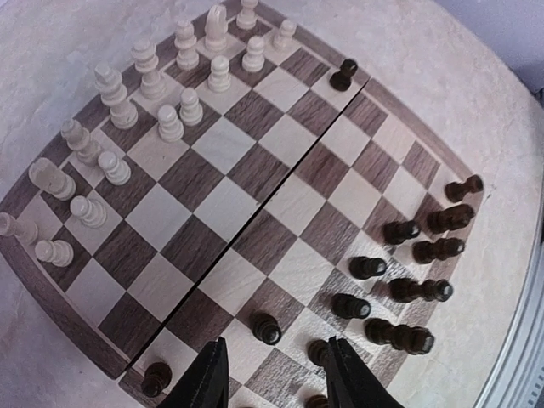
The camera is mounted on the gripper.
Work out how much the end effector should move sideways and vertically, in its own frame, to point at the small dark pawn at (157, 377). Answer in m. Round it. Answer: left: 0.06 and down: 0.05
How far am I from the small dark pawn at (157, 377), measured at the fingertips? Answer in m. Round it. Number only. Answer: 0.08
